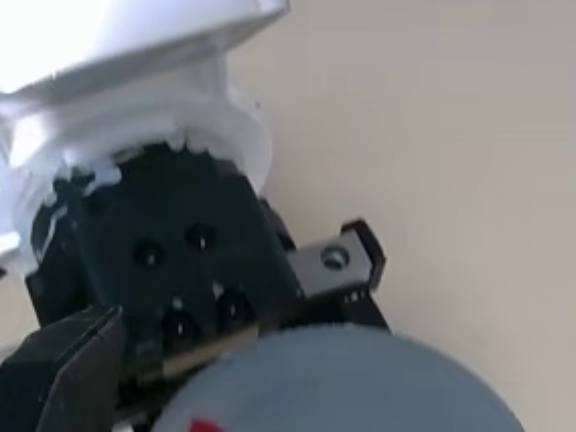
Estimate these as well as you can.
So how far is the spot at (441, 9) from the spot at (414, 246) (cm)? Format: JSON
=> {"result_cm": 27.7}
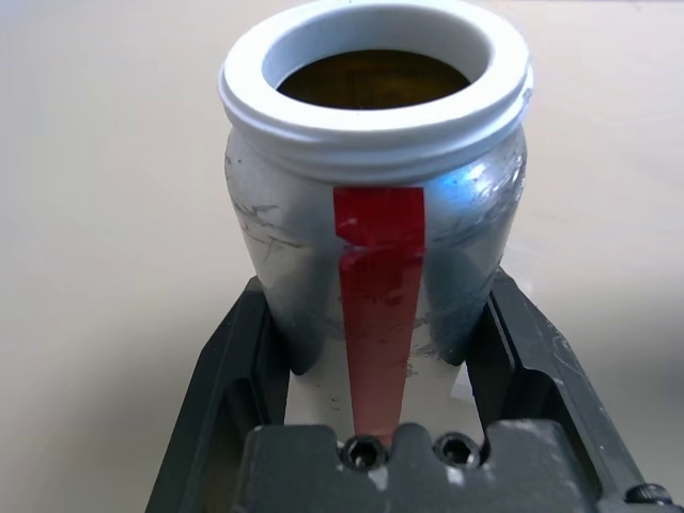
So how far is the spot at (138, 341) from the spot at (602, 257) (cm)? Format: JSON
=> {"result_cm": 30.9}
